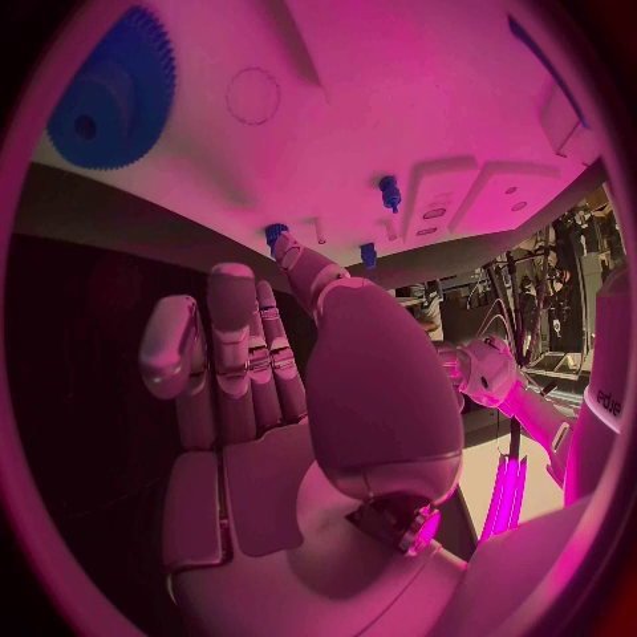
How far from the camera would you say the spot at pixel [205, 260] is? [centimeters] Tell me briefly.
The estimated depth of the spot at pixel [205, 260] from the camera is 19.6 cm.
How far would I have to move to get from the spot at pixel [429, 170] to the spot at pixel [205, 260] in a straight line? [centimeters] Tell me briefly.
From the spot at pixel [429, 170] to the spot at pixel [205, 260] it is 24.2 cm.
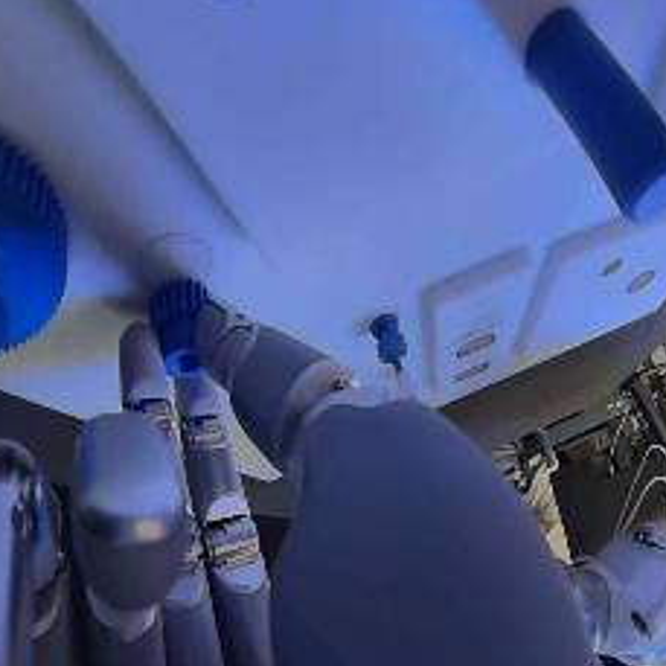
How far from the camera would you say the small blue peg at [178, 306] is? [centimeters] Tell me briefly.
The estimated depth of the small blue peg at [178, 306] from the camera is 11.6 cm.
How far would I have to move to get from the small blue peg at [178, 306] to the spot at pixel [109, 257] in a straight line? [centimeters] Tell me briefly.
From the small blue peg at [178, 306] to the spot at pixel [109, 257] it is 2.5 cm.
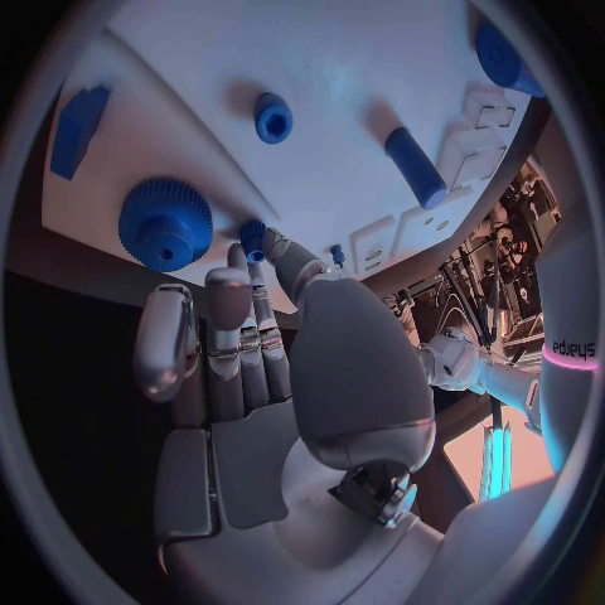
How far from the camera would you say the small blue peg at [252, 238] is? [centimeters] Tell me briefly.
The estimated depth of the small blue peg at [252, 238] from the camera is 11.5 cm.
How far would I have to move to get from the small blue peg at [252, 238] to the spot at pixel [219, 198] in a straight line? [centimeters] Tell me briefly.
From the small blue peg at [252, 238] to the spot at pixel [219, 198] it is 3.3 cm.
